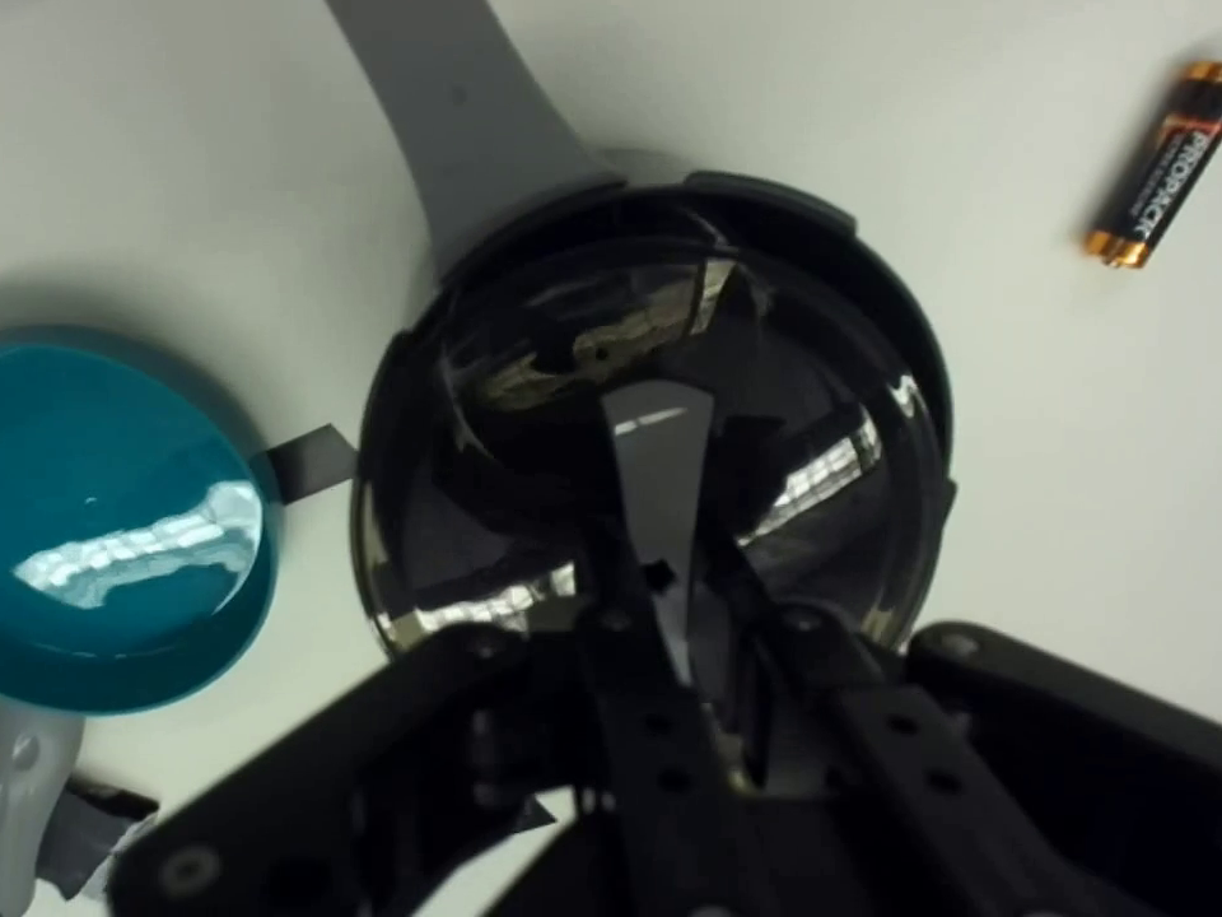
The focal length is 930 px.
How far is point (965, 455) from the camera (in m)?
0.27
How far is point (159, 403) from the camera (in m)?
0.26
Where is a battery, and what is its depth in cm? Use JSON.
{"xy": [1174, 167], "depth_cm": 23.0}
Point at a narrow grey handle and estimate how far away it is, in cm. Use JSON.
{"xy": [662, 457], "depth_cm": 16.2}
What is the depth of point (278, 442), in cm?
26.6
